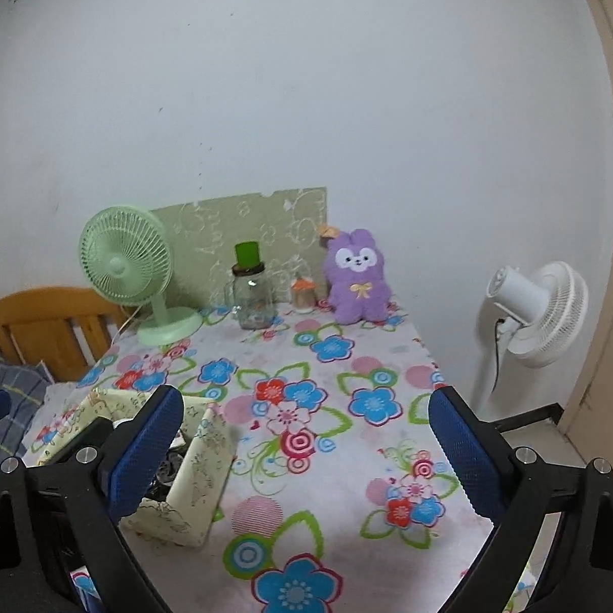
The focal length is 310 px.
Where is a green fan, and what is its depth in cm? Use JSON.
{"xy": [125, 253], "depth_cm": 52.1}
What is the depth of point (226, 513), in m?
0.286
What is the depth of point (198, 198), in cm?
70.6
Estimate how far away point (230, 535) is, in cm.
25.9
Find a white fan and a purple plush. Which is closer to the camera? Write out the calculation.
White fan: pixel (545, 307), depth: about 59.7 cm
Purple plush: pixel (353, 264), depth: about 66.9 cm
Compare the depths: 59.7 < 66.9
Closer: white fan
